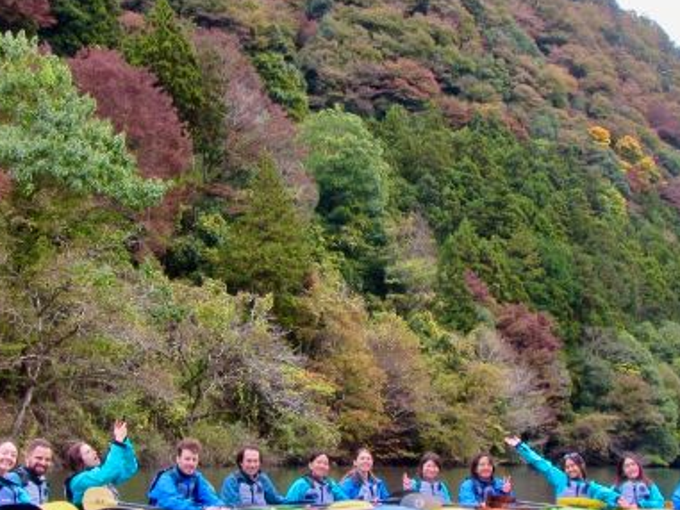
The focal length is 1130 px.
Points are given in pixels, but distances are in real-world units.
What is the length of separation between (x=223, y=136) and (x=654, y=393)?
19.9 m

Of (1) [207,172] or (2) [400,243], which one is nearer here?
(1) [207,172]

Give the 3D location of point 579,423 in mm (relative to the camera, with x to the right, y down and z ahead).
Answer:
(8671, 6113, 40676)

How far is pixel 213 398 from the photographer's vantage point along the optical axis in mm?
26830

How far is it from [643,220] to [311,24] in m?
21.3

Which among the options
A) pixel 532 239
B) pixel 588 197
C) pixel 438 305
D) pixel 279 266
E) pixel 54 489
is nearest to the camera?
pixel 54 489

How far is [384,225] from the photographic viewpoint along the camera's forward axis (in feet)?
129

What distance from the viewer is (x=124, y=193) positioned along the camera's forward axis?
22771 mm

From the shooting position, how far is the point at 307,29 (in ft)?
193

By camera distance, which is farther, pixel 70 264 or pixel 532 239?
pixel 532 239

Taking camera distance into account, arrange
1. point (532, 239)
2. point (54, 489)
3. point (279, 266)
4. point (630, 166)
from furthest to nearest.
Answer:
point (630, 166) → point (532, 239) → point (279, 266) → point (54, 489)

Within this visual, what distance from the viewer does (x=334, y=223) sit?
3903 centimetres

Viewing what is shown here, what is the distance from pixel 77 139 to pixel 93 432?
5.99m

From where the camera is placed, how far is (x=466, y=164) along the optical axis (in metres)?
50.2

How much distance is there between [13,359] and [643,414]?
2738 cm

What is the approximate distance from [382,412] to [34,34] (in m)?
14.9

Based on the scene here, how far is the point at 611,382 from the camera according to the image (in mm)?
43066

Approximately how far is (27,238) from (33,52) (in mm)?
4721

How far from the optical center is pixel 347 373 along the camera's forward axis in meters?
31.0

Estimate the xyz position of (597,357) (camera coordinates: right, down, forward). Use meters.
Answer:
(10.09, 4.03, 44.10)

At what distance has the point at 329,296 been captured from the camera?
3166 cm

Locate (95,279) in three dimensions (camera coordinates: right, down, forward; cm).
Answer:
(-493, 49, 2304)

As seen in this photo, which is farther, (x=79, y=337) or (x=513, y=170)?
(x=513, y=170)
